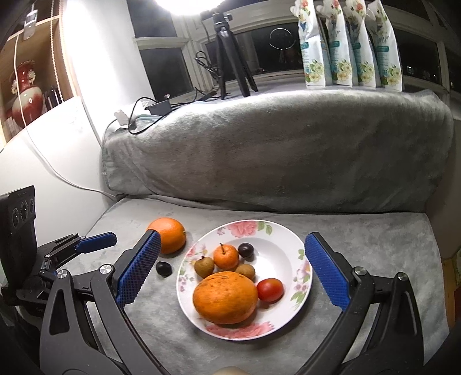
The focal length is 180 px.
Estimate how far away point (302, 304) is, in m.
0.146
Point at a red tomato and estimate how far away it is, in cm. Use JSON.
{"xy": [270, 289], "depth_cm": 17.4}
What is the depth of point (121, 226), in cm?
39.7
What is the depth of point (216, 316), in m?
0.136
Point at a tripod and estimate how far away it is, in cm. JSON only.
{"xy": [230, 58], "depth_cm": 29.0}
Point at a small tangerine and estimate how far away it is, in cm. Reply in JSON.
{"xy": [225, 256], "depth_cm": 22.9}
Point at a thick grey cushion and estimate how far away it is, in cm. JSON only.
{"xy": [274, 150], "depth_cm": 25.0}
